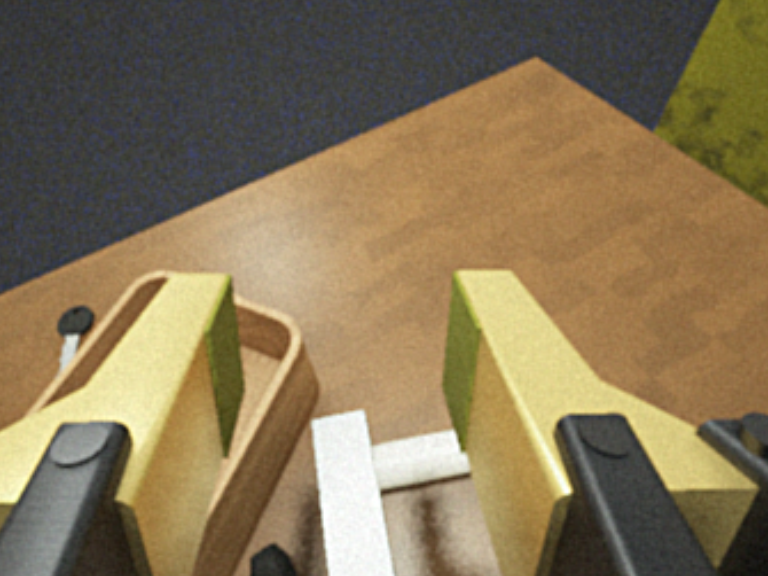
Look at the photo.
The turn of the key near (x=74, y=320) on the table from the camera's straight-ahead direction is 16 degrees.
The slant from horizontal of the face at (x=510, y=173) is 0 degrees.
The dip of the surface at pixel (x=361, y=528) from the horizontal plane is 0 degrees.
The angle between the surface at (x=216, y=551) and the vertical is 0 degrees.
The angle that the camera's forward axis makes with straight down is 32 degrees.
